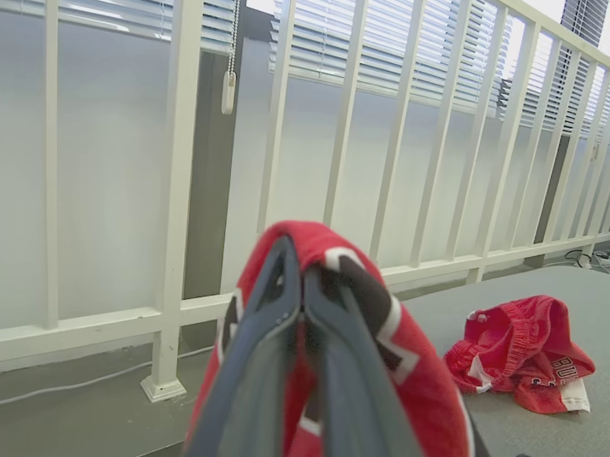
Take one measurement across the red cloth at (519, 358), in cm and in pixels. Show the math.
Actual size ≈ 12.0 cm
Opposite edges: (519, 300), (519, 403)
Size in pixels = 403 - 300 = 103 px
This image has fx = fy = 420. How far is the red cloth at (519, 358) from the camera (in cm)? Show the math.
Depth = focal length * actual size / size in pixels = 420 * 12.0 / 103 = 48.9 cm
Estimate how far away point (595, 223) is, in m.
2.227
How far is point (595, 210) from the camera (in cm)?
217.3
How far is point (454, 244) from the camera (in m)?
1.376
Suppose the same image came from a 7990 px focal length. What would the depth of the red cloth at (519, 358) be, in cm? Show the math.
Depth = focal length * actual size / size in pixels = 7990 * 12.0 / 103 = 930.9 cm
